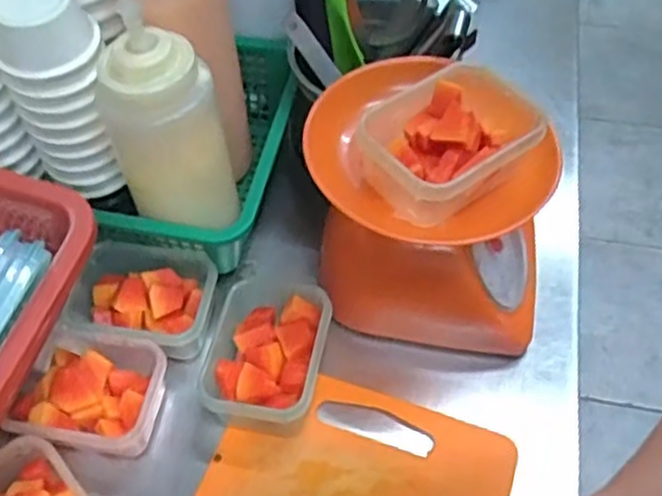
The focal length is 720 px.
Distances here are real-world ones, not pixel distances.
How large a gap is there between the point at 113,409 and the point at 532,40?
0.566 meters

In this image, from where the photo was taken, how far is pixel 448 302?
518 mm

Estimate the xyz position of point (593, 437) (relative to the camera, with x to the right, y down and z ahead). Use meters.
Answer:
(0.499, 0.361, 1.384)

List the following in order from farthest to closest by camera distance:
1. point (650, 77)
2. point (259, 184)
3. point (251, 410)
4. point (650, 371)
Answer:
point (650, 77) → point (650, 371) → point (259, 184) → point (251, 410)

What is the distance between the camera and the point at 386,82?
1.672ft

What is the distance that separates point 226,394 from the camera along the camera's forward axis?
0.499 metres

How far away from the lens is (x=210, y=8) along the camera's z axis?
51.7 cm

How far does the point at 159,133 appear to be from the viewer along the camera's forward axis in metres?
0.491

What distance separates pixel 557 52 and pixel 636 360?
884 millimetres

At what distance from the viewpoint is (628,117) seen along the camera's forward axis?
1.773 m

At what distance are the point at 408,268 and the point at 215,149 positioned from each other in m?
0.166

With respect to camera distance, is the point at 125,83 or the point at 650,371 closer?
the point at 125,83

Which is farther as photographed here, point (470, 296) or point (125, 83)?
point (470, 296)

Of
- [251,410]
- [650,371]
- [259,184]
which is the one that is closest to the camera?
[251,410]

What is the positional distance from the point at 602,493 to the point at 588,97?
5.709 ft

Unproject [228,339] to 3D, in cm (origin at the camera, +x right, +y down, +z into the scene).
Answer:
(-7.6, 6.7, 52.6)

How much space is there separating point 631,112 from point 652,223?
0.991 ft

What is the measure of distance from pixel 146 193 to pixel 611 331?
3.944 ft

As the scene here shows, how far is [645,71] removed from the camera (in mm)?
1891

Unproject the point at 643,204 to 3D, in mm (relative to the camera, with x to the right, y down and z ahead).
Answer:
(718, -99, 1677)

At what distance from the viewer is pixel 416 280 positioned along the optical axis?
50.9 centimetres

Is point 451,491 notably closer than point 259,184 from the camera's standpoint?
Yes

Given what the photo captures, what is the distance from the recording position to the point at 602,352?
4.775ft
